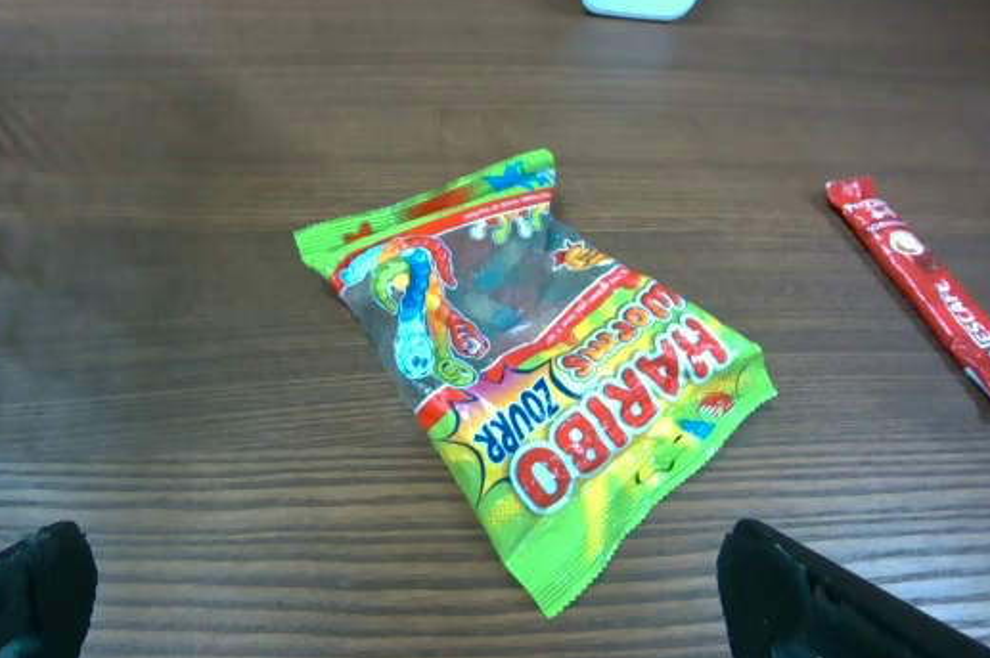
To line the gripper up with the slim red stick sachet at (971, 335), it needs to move 28 cm right.
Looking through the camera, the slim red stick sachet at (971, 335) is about 30 cm away.
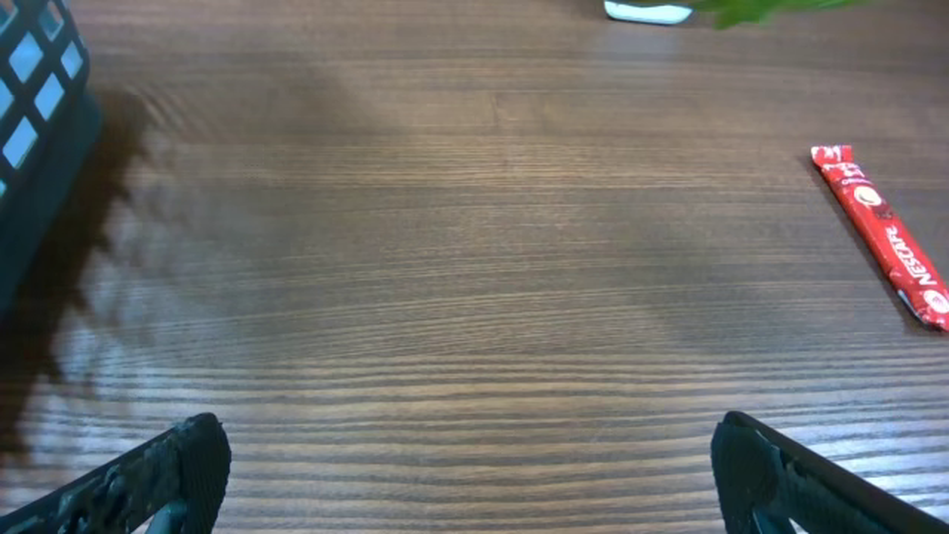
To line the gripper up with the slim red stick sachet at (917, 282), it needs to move 28 cm right.
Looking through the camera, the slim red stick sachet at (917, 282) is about 30 cm away.
